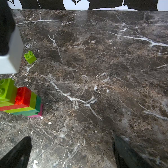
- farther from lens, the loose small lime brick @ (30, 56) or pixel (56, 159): The loose small lime brick @ (30, 56).
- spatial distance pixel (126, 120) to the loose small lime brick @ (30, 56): 0.337 m.
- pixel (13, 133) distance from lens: 0.217 m.
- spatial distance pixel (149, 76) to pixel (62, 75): 0.230 m.
